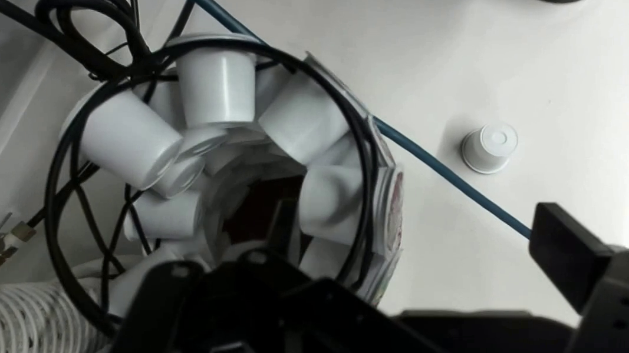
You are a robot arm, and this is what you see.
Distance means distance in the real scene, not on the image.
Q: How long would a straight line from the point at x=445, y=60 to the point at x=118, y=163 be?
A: About 38.3 cm.
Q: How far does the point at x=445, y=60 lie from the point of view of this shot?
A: About 48.4 cm.
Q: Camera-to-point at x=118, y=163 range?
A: About 22.0 cm.
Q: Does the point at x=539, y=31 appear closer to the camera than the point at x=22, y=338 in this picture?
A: Nope.
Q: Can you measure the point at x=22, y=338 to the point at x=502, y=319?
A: About 32.8 cm.
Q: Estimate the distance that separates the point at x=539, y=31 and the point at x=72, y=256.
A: About 57.1 cm.
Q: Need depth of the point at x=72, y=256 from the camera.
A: About 47.4 cm.
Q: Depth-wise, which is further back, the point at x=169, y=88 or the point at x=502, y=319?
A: The point at x=169, y=88.
